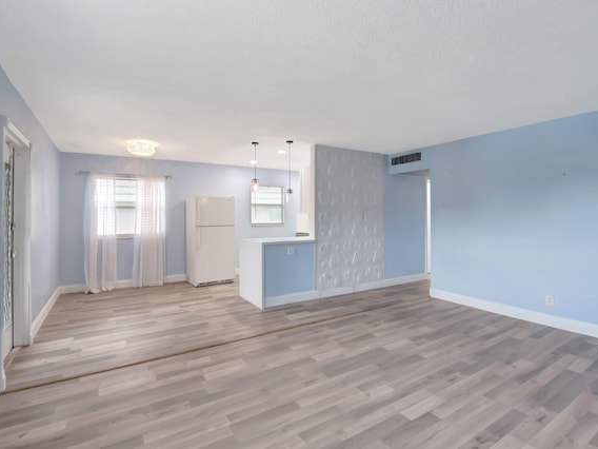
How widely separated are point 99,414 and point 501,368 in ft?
10.5

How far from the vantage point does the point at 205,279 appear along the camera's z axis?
220 inches

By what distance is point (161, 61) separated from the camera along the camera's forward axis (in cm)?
218

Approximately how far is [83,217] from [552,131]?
279 inches

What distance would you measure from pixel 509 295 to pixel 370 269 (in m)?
2.04

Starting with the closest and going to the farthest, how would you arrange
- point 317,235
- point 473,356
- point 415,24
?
1. point 415,24
2. point 473,356
3. point 317,235

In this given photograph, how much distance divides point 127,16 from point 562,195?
4590 millimetres

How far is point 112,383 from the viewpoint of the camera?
2309mm

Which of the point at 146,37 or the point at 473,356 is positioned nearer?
the point at 146,37

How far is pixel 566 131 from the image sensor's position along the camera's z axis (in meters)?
3.57

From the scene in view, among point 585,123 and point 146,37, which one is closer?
point 146,37

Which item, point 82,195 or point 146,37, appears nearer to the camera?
point 146,37

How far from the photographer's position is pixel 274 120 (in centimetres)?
355

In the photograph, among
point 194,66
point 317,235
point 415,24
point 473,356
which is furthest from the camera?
point 317,235

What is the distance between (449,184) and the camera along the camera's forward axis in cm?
477

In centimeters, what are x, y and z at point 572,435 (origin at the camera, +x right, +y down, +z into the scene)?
(165, 128, 189)

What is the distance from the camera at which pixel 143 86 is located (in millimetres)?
2581

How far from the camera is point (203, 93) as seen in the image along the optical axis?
274 centimetres

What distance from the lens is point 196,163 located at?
6179 millimetres

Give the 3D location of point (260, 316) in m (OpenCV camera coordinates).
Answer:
(-0.52, 1.23, 3.93)

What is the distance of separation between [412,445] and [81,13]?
10.3 ft

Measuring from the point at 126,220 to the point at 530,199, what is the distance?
6.43 meters

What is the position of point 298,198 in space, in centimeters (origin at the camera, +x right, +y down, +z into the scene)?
(-3, -65, 749)
